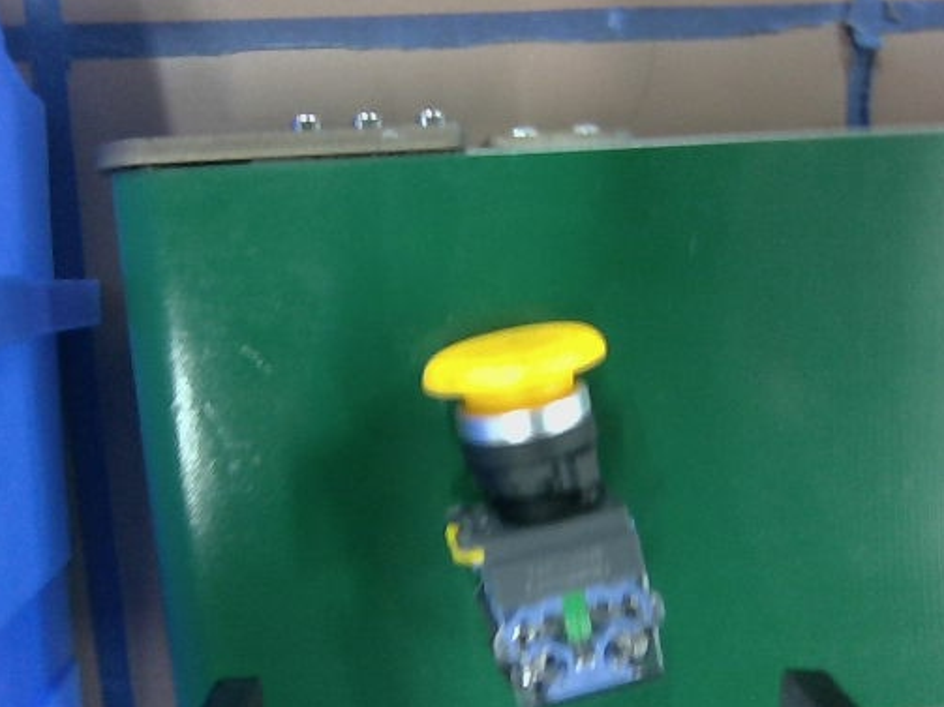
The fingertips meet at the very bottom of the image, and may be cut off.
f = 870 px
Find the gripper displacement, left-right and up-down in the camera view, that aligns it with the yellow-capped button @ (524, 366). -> Right 0.4 centimetres, up 5.8 centimetres
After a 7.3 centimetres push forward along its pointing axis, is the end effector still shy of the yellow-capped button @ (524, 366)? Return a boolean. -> False
